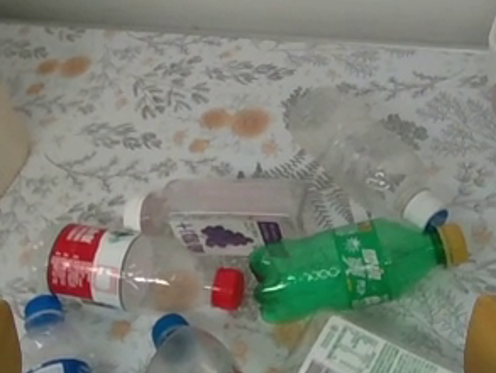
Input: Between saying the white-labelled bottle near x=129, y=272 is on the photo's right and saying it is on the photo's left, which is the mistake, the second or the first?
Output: the first
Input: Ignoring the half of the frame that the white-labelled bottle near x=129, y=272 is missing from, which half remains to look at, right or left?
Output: left
